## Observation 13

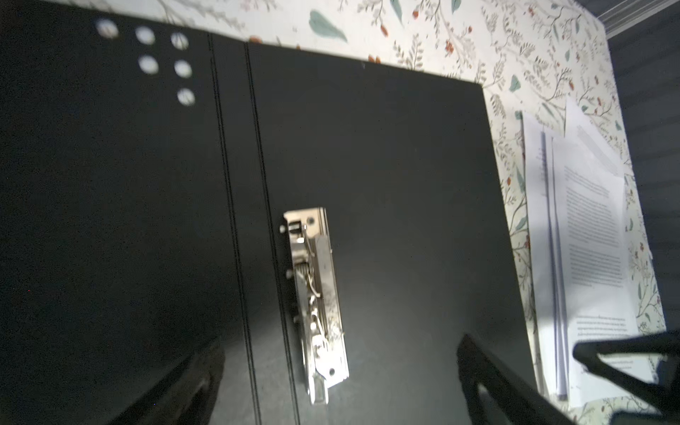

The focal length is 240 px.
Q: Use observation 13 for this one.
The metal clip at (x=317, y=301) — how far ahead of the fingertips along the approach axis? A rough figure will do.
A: around 5 centimetres
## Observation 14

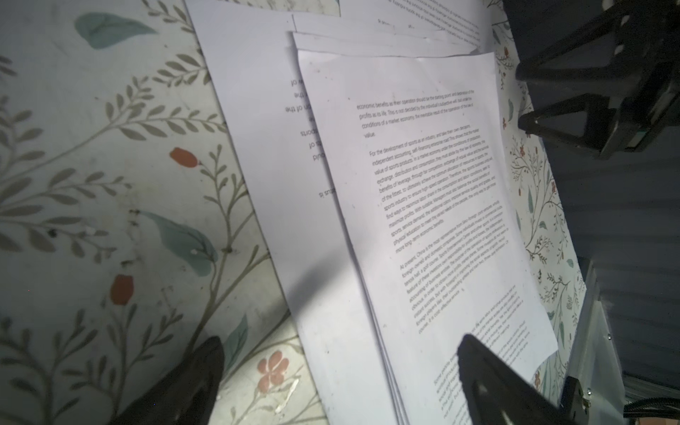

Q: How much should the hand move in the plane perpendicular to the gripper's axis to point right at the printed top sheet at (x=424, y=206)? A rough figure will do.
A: right by 6 centimetres / up by 1 centimetre
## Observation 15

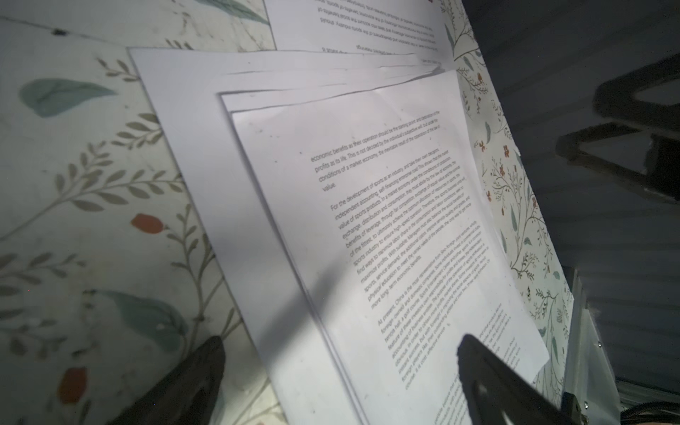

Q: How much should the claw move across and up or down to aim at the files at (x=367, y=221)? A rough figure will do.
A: right by 2 centimetres / up by 1 centimetre
